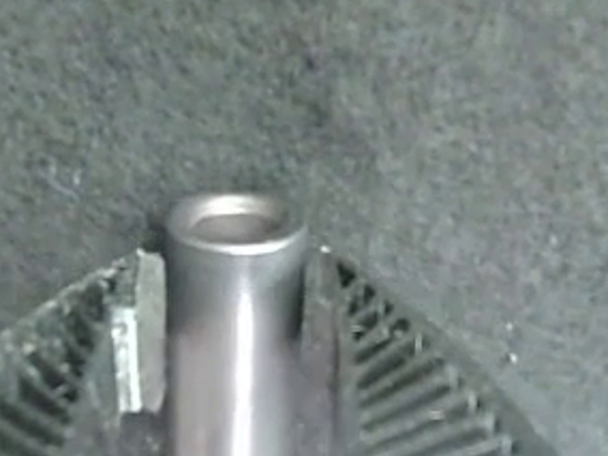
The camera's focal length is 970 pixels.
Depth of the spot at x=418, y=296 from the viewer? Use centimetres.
15.1 cm

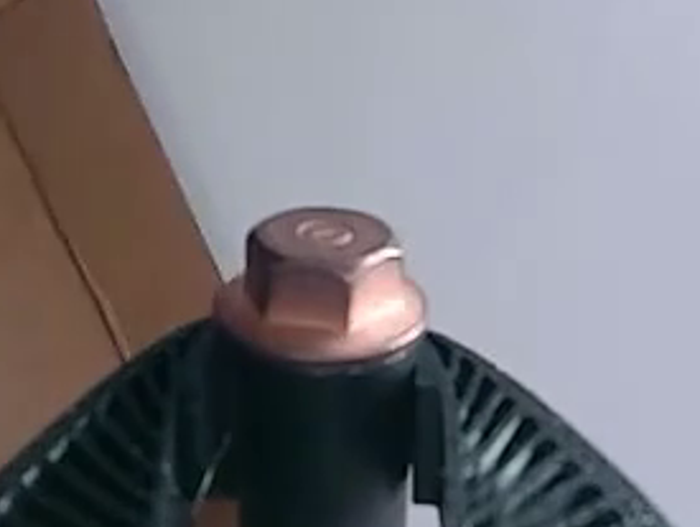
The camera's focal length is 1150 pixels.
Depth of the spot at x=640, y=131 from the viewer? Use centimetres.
26.4 cm

